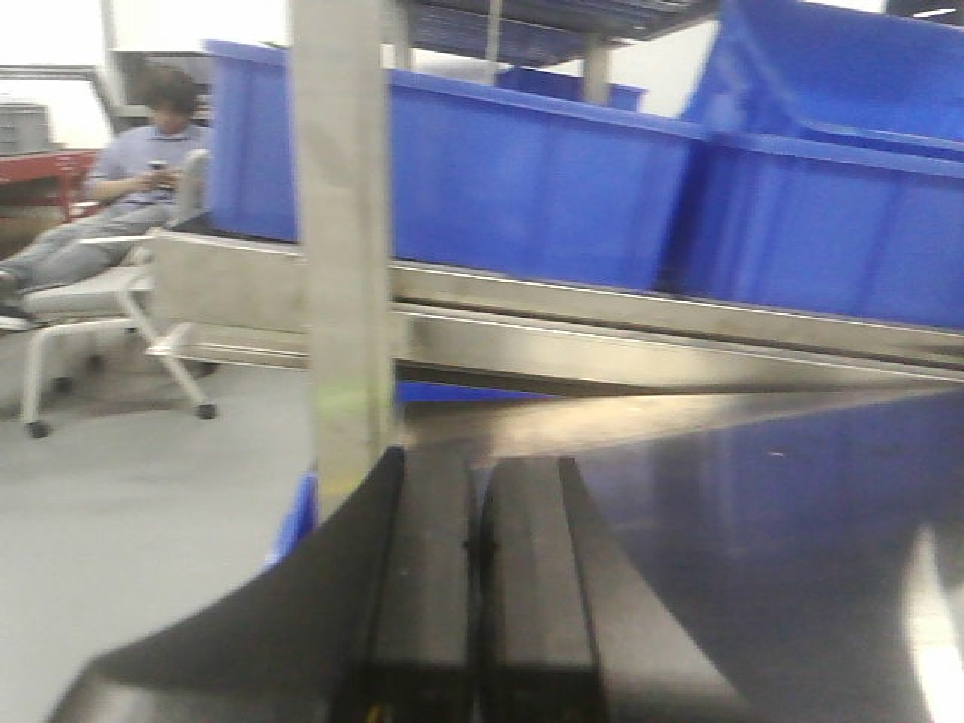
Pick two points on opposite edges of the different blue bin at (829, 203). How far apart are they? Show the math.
Real size ~ 14.5 cm
Edges: (816, 311), (837, 145)
Size in the image = sqrt((837 - 816)**2 + (311 - 145)**2) = 167 px
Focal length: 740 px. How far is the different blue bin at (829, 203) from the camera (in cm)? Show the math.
Depth = focal length * real size / size in the image = 740 * 14.5 / 167 = 64.3 cm
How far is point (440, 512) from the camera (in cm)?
9.9
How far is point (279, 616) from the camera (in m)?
0.072
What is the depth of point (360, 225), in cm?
54.1
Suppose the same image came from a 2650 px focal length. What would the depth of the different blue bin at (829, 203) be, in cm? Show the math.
Depth = focal length * real size / size in the image = 2650 * 14.5 / 167 = 230.1 cm
